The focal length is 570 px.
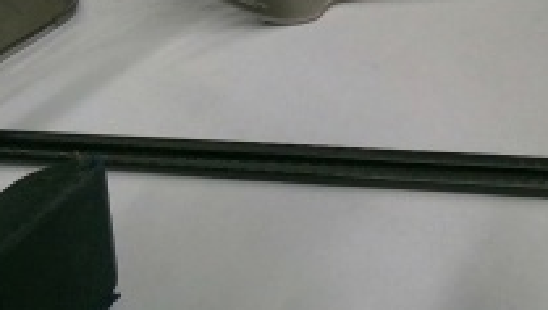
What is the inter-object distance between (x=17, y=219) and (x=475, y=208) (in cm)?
12.7

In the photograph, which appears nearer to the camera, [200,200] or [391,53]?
[200,200]

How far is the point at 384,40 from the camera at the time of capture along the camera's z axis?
0.669 ft

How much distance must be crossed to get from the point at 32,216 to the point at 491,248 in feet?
0.401

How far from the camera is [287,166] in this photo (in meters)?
0.166

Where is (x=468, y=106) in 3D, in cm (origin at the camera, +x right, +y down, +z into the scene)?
(6.6, -1.6, 18.5)

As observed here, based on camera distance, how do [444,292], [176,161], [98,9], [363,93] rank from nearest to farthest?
[444,292]
[176,161]
[363,93]
[98,9]

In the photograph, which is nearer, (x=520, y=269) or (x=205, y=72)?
(x=520, y=269)

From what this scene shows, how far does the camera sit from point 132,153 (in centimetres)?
16.9

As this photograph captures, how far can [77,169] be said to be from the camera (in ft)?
0.268

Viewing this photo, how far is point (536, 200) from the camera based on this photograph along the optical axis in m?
0.163

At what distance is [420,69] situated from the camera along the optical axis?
0.196m

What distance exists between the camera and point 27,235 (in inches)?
2.77

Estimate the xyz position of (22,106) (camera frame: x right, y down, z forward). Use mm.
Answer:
(-75, -15, 180)

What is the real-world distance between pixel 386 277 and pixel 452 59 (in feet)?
0.298

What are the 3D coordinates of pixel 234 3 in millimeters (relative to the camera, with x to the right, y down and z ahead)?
(-13, -53, 202)

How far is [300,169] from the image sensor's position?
0.166 metres

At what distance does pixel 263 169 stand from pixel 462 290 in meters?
0.064

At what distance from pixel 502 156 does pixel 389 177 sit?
3.8 centimetres

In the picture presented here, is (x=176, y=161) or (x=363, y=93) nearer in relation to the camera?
(x=176, y=161)

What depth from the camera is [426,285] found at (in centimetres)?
14.7

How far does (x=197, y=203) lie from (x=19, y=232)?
0.303ft

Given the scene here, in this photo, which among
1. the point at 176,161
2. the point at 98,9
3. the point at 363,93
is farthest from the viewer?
the point at 98,9
